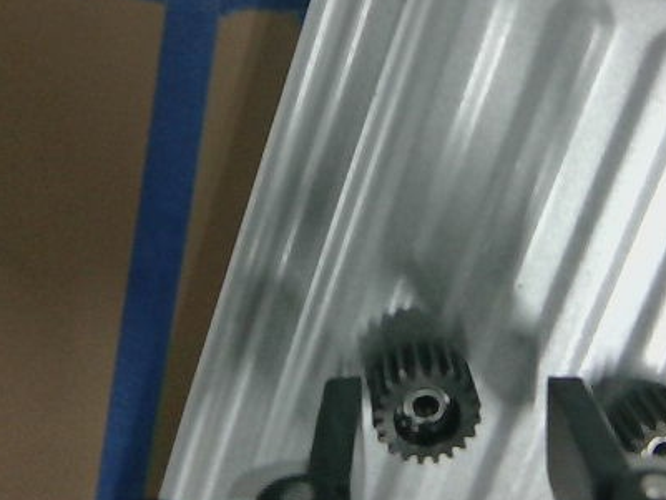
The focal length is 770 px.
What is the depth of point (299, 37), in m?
0.135
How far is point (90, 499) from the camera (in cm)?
16.5
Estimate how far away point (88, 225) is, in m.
0.152
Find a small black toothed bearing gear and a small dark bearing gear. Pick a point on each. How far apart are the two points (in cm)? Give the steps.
Small black toothed bearing gear: at (421, 386), depth ≈ 15.0 cm
Small dark bearing gear: at (653, 419), depth ≈ 15.7 cm
Gap in the image plane ≈ 4.8 cm
Depth gap = 15.7 - 15.0 = 0.7 cm
Total distance = √(gap in the image plane² + depth gap²) = √(4.8² + 0.7²) = 4.9 cm
